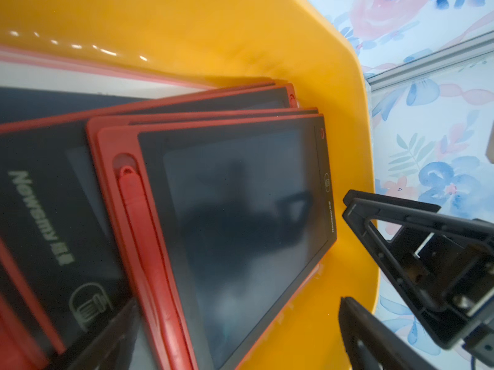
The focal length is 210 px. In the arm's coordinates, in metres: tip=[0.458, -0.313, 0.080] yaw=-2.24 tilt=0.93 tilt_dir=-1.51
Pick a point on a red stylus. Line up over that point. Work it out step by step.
Red stylus: pixel (144, 231)
Going straight down, the gripper lands at: (203, 289)
Error right in the image ≈ -0.033 m
Error up in the image ≈ 0.032 m
Image right, in the arm's axes = (cos(yaw), sin(yaw)) = (cos(-2.24), sin(-2.24)) = (-0.620, -0.784)
Image up, in the arm's axes = (-sin(yaw), cos(yaw)) = (0.784, -0.620)
Move = error right * image right + error up * image up = -0.033 * (-0.620, -0.784) + 0.032 * (0.784, -0.620) = (0.046, 0.006) m
Goal = tip + move = (0.458, -0.313) + (0.046, 0.006) = (0.504, -0.307) m
Distance to move = sqrt(0.046^2 + 0.006^2) = 0.046 m
Lined up before the move (within 0.02 m)? 0.046 >= 0.02, so no
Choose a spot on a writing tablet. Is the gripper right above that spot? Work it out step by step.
Writing tablet: pixel (237, 208)
Going straight down, the gripper lands at: (203, 289)
Error right in the image ≈ 0.023 m
Error up in the image ≈ 0.042 m
Image right, in the arm's axes = (cos(yaw), sin(yaw)) = (cos(-2.24), sin(-2.24)) = (-0.620, -0.784)
Image up, in the arm's axes = (-sin(yaw), cos(yaw)) = (0.784, -0.620)
Move = error right * image right + error up * image up = 0.023 * (-0.620, -0.784) + 0.042 * (0.784, -0.620) = (0.019, -0.044) m
Goal = tip + move = (0.458, -0.313) + (0.019, -0.044) = (0.477, -0.357) m
Distance to move = sqrt(0.019^2 + (-0.044)^2) = 0.048 m
Lined up (within 0.02 m)? 0.048 >= 0.02, so no
